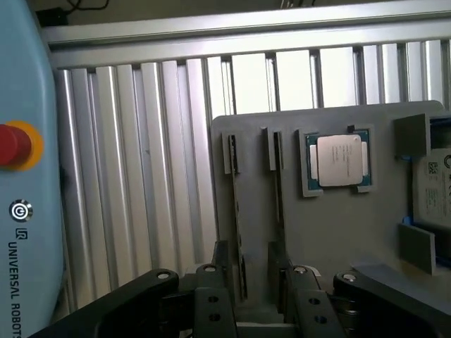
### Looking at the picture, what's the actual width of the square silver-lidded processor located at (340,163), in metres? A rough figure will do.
That'd be about 0.04 metres.

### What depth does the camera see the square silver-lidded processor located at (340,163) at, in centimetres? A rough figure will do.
The camera is 23 centimetres from the square silver-lidded processor located at (340,163).

